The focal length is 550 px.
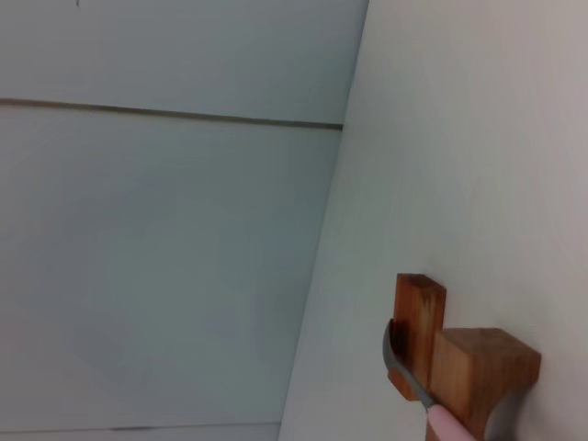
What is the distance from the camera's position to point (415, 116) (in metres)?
0.332

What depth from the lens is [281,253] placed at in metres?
0.545

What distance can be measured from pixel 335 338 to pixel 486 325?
0.804 feet

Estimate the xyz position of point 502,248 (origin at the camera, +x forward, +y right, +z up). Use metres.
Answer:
(0.237, 0.085, -0.011)

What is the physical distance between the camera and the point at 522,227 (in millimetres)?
223

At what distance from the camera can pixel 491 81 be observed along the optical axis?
25.2 centimetres

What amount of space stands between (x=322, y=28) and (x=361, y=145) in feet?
0.313

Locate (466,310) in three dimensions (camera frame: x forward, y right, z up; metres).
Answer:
(0.265, 0.079, -0.042)

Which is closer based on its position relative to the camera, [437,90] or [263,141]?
[437,90]

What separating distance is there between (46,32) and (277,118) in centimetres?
18.1

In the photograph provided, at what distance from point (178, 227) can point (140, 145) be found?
8.7 cm

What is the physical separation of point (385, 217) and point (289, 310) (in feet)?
0.808

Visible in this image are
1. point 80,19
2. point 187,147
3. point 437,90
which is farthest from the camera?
point 187,147

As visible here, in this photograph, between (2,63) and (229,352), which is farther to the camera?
(229,352)

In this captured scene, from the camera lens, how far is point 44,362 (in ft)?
1.898

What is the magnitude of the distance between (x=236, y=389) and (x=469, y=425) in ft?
1.569

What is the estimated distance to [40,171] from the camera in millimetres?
460

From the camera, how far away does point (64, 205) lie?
18.90 inches

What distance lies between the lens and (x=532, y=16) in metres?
0.224

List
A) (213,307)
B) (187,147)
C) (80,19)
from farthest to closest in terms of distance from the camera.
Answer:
(213,307) > (187,147) > (80,19)

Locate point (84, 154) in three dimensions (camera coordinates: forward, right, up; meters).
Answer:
(0.457, -0.176, 0.055)

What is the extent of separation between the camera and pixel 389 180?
37.1 centimetres

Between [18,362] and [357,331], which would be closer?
[357,331]
